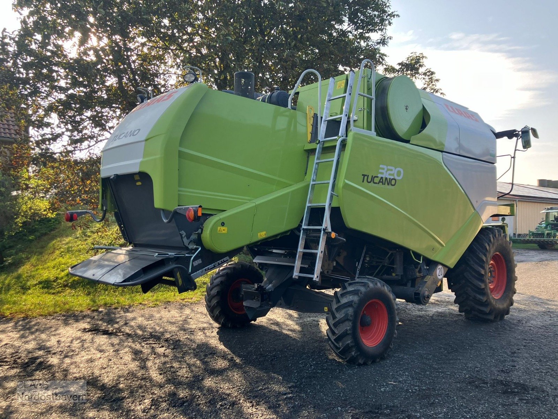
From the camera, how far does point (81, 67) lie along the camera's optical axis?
8453mm

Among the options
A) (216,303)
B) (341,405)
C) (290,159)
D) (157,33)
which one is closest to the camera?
(341,405)

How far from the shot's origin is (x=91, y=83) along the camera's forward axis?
8.65 meters

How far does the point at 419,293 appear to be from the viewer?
5242mm

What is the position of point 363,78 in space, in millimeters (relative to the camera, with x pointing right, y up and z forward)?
(1014, 1576, 5035)

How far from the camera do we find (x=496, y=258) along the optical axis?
676 cm

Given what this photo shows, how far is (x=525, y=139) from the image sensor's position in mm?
6633

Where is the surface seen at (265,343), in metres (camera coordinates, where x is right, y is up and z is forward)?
(-0.17, -1.67, 5.25)

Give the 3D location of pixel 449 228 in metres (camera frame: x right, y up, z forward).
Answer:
(2.33, -0.26, 5.72)

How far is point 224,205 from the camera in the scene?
424 cm

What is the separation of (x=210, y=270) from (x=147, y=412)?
52.6 inches

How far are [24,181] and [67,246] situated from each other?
250 centimetres

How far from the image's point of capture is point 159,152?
3.91 metres

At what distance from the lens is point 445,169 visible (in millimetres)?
5648

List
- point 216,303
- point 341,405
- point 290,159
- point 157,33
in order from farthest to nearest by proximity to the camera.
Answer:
point 157,33
point 216,303
point 290,159
point 341,405

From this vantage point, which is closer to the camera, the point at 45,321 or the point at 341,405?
the point at 341,405

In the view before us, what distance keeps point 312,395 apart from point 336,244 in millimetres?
1644

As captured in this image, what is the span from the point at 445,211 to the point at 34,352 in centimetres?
540

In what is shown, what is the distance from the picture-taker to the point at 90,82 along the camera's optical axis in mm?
8648

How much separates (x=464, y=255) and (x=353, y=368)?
9.47ft

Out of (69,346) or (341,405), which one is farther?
(69,346)

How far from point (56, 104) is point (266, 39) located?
15.4ft

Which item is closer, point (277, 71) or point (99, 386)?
point (99, 386)
